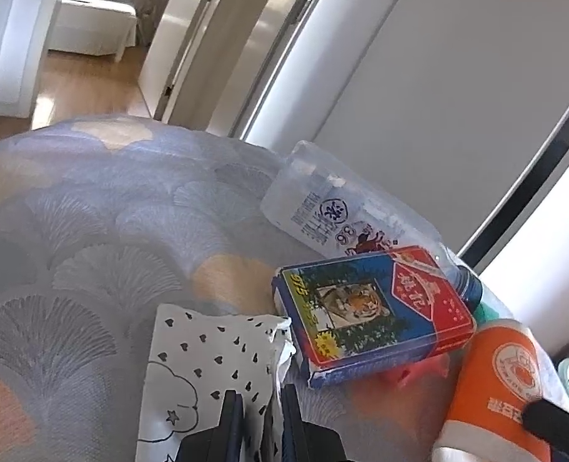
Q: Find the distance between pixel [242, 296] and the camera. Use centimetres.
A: 18.7
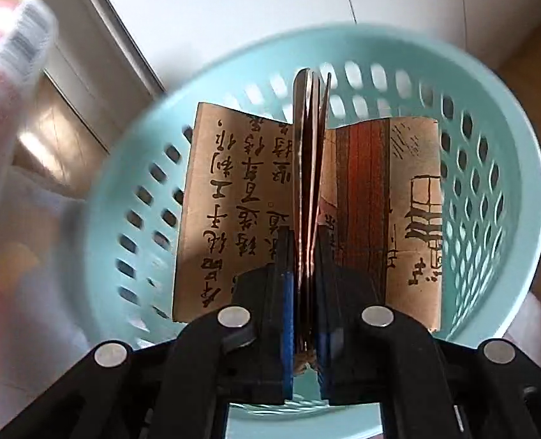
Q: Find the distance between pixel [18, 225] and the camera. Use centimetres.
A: 26.0
